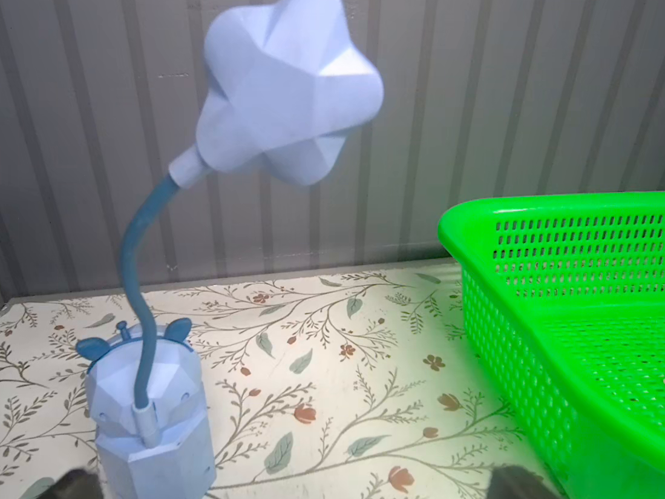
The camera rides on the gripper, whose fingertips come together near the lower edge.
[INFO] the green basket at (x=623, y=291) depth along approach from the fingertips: 260 mm.
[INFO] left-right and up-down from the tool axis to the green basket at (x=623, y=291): Right 310 mm, down 110 mm.
